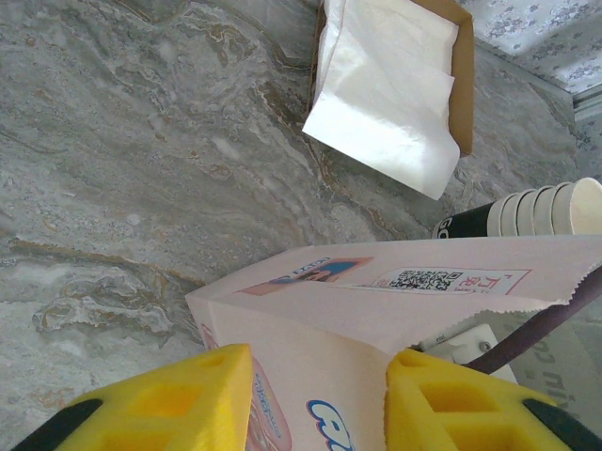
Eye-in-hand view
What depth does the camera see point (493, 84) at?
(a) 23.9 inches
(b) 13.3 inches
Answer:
a
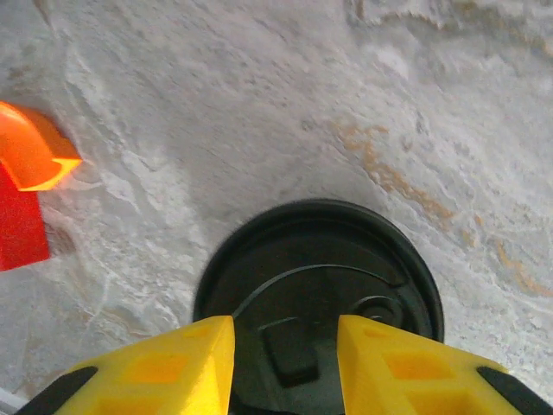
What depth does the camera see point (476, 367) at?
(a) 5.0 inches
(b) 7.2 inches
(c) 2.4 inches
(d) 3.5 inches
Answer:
c
